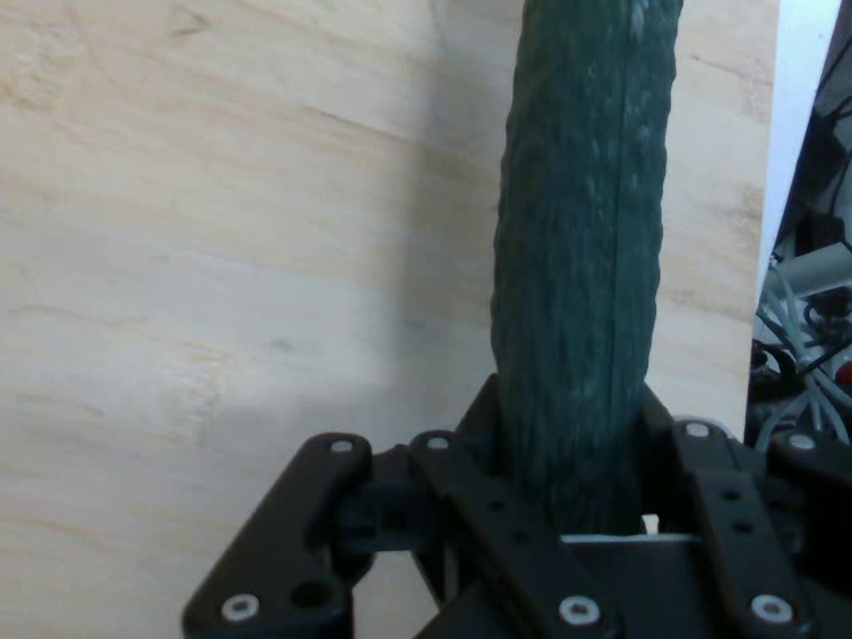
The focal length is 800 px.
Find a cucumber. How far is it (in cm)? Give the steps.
Pixel: (579, 280)
Endpoints: (496, 254), (659, 267)
Span in pixels = sqrt((659 - 496)**2 + (267 - 254)**2) = 164 px
Actual span ~ 3.4 cm
Distance = focal length * actual span / span in pixels = 800 * 3.4 / 164 = 16.6 cm
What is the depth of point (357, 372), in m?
0.214
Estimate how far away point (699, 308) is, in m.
0.255
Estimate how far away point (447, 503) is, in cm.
12.5
